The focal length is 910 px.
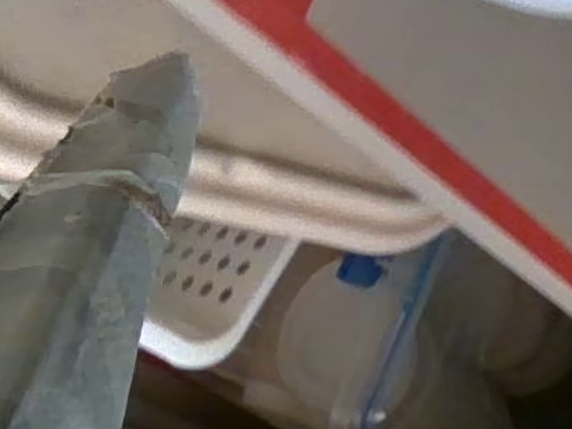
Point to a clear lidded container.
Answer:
(383,424)

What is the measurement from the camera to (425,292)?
1.597 ft

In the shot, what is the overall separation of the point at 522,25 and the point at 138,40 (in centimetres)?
11.2

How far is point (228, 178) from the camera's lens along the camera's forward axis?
29.0 centimetres

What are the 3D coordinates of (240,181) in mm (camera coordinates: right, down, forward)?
(-13, -11, 292)

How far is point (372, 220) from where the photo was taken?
1.057 ft

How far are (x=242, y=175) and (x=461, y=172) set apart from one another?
91 mm

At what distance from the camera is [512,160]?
230 mm

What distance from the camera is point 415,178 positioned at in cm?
22.0

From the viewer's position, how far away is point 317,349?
52.4cm

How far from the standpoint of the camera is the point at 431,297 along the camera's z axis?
48.9cm

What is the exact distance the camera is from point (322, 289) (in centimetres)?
53.4

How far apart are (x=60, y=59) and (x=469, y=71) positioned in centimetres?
11.5

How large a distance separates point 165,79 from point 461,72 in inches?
4.42

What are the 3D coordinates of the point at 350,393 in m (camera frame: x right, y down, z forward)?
(0.037, 0.096, 0.494)
